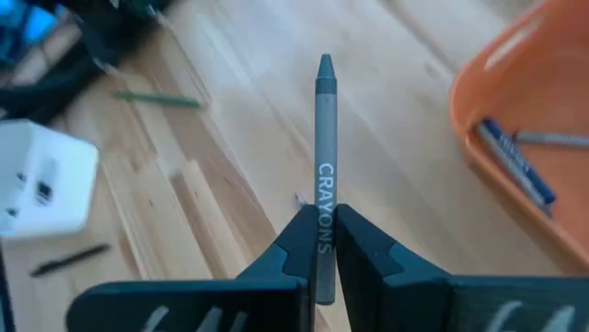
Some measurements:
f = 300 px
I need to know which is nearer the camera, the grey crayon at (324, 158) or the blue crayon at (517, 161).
The grey crayon
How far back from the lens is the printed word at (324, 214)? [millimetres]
98 mm
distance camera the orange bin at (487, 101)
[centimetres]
24.8 cm
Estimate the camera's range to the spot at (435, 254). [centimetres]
24.6 cm
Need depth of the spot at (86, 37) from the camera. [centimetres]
42.5 cm
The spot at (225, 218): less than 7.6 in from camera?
No
